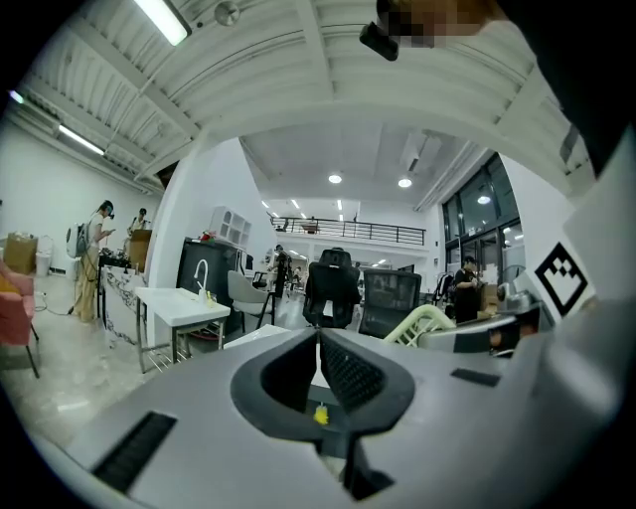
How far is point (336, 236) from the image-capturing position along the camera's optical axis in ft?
21.76

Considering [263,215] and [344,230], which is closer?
[263,215]

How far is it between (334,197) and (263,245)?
4.21 metres

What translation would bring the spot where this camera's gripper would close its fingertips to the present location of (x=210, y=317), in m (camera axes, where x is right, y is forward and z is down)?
(-0.730, 0.732, 0.379)

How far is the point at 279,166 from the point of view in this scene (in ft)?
21.02

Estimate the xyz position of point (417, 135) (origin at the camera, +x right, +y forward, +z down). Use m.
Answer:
(3.029, 3.299, -3.560)

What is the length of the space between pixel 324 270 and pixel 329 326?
1.884 feet

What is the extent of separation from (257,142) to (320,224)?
4.60 m

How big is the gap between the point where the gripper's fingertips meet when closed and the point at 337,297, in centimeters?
145.4

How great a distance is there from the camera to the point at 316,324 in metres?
1.43

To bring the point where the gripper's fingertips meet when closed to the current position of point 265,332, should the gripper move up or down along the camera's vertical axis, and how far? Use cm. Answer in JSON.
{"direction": "down", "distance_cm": 42.8}

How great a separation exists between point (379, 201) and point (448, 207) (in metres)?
3.06

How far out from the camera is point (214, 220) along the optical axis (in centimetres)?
258.7

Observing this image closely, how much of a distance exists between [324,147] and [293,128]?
53.68 inches

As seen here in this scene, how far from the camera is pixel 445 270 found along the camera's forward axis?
4.64m

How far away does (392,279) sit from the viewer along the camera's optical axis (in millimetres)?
1131

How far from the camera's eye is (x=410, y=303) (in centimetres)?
105.6

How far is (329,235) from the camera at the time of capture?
261.45 inches

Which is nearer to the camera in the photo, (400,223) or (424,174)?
(424,174)

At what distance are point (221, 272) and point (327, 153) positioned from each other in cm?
598.0

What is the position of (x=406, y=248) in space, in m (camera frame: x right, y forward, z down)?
(3.887, 5.923, -0.248)

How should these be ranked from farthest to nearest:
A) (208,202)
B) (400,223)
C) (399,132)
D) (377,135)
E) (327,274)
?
1. (400,223)
2. (377,135)
3. (399,132)
4. (208,202)
5. (327,274)

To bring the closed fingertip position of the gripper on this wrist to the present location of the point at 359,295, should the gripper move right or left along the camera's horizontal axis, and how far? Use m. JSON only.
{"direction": "right", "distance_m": 0.451}

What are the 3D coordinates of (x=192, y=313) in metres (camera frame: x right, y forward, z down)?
(-0.765, 0.726, 0.368)

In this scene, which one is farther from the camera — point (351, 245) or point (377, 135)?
point (351, 245)

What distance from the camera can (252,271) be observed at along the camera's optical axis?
3.27 meters

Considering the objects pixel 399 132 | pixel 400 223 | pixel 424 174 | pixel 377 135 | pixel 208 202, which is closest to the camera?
pixel 208 202
